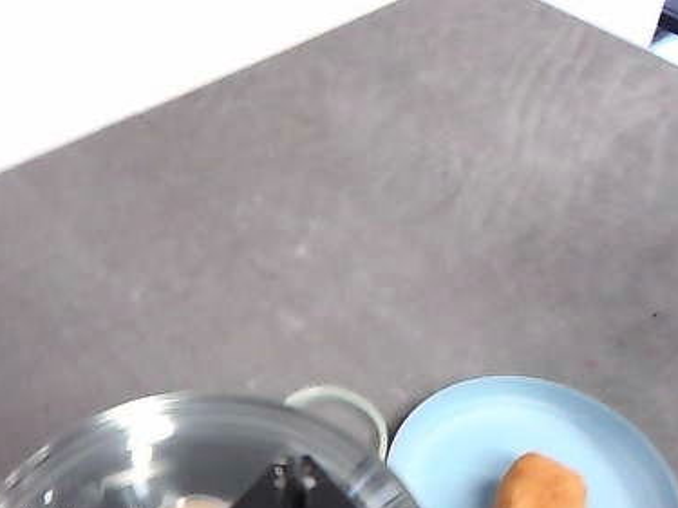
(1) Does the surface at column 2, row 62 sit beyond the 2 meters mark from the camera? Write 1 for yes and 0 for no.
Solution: 0
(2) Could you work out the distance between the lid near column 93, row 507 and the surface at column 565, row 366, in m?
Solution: 0.401 meters.
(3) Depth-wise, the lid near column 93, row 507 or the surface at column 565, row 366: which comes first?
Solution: The lid near column 93, row 507.
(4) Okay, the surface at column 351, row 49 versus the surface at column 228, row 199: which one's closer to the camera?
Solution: The surface at column 228, row 199.
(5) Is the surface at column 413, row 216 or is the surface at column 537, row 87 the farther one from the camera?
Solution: The surface at column 537, row 87.
